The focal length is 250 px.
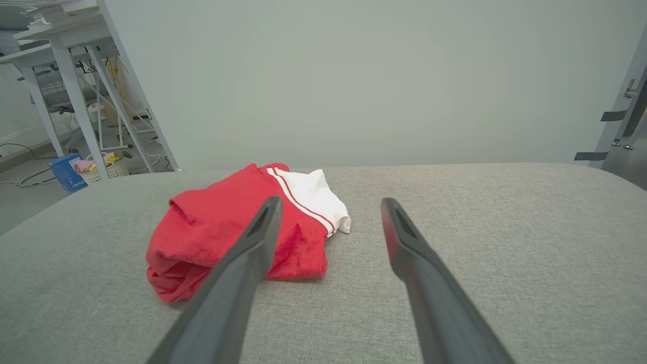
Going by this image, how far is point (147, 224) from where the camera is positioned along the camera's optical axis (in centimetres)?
35.9

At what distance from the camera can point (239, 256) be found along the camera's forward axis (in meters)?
0.078

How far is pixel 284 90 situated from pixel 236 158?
0.925 feet

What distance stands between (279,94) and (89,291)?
0.524m

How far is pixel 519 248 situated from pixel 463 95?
15.57 inches

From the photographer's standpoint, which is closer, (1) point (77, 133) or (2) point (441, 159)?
(2) point (441, 159)

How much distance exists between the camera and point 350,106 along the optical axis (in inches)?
23.66

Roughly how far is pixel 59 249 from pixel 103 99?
238.9 cm

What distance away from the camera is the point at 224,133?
0.739 meters

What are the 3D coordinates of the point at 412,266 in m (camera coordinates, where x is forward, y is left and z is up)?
(0.075, -0.028, -0.026)

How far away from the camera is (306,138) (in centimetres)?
67.7

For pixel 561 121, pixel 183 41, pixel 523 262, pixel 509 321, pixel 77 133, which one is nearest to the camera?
pixel 509 321

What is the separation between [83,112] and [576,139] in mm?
1640

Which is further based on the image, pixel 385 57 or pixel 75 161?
pixel 75 161

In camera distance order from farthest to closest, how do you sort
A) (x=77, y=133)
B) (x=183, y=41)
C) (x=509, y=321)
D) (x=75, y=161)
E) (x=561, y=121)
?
(x=77, y=133) > (x=75, y=161) > (x=183, y=41) > (x=561, y=121) > (x=509, y=321)

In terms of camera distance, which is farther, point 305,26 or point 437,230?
point 305,26

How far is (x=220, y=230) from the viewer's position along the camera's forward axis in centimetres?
21.7

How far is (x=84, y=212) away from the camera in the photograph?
43.0 centimetres

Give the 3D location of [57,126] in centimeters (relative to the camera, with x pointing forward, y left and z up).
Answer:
(234.7, 262.9, 53.6)

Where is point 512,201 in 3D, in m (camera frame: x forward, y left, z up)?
(0.310, -0.243, -0.027)

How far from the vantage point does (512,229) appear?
0.877ft

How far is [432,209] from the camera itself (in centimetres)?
31.3

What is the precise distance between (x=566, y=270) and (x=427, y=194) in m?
0.162
